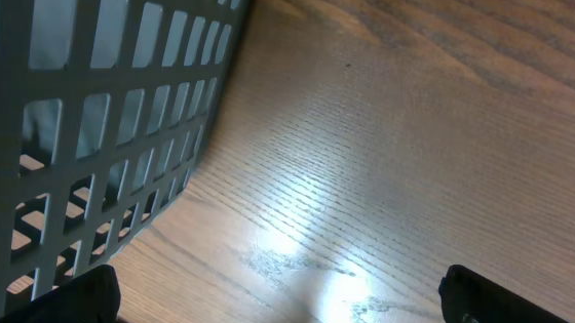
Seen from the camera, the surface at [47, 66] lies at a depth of 11.4 in.
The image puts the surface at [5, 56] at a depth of 3.2 in.
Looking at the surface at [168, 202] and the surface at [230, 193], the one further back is the surface at [230, 193].
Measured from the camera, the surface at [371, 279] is 11.5 in away.
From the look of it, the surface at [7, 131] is 3.5 in from the camera.
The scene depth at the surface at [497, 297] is 2.9 in.
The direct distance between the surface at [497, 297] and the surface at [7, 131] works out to 5.1 in.
